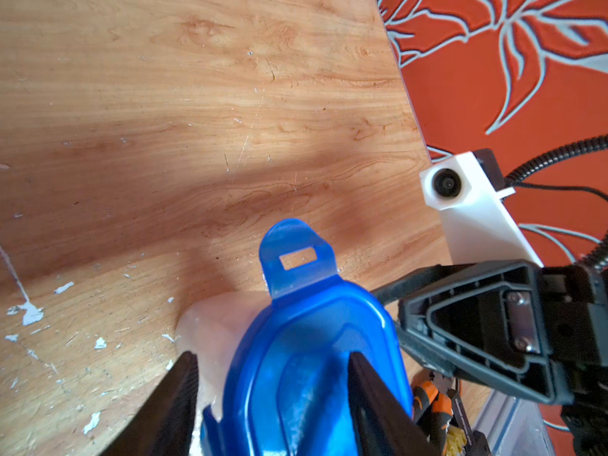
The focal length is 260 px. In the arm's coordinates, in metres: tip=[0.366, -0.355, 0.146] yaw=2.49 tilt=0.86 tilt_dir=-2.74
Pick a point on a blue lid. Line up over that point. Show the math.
Blue lid: at (323, 319)
Spot straight below the gripper: (275, 365)
Gap right in the image ≈ 0.013 m
Gap up in the image ≈ 0.016 m
Image right, in the arm's axes = (cos(yaw), sin(yaw)) = (cos(2.49), sin(2.49)) = (-0.795, 0.606)
Image up, in the arm's axes = (-sin(yaw), cos(yaw)) = (-0.606, -0.795)
Move = gap right × image right + gap up × image up = 0.013 × (-0.795, 0.606) + 0.016 × (-0.606, -0.795) = (-0.020, -0.005) m
Goal = tip + move = (0.366, -0.355) + (-0.020, -0.005) = (0.346, -0.360) m
Distance to move = √((-0.020)² + (-0.005)²) = 0.021 m
Lined up before the move (within 0.02 m)? 0.021 ≥ 0.02, so no
